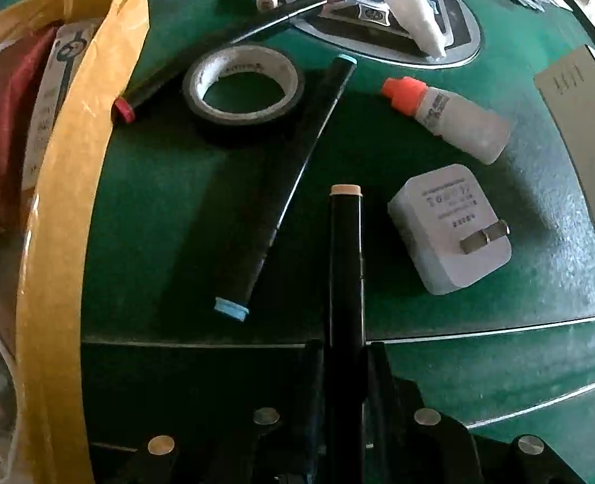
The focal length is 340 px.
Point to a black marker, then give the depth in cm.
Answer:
(345, 297), 11.8 cm

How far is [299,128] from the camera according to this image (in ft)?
0.504

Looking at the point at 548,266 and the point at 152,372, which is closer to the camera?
the point at 152,372

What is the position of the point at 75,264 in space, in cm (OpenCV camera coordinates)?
(-9.4, 0.7, 12.2)

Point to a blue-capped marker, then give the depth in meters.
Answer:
(281, 186), 0.143 meters

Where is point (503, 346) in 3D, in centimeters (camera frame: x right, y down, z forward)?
(10.5, 5.3, 14.6)

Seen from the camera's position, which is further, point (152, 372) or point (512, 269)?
point (512, 269)

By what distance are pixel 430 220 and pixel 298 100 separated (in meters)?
0.080

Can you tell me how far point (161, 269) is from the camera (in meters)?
0.139

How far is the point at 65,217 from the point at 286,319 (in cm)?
10.1

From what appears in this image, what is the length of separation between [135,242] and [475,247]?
0.145 meters

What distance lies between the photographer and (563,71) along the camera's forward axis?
0.411 feet

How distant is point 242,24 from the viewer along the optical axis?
0.573ft

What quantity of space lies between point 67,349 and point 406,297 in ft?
0.485

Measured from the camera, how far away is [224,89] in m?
0.170

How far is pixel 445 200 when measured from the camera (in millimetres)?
135

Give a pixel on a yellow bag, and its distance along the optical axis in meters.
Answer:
(65, 186), 0.111 meters

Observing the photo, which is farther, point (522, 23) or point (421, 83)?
point (522, 23)

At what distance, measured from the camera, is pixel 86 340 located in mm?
125

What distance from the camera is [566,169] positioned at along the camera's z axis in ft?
0.630

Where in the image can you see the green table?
(541, 308)
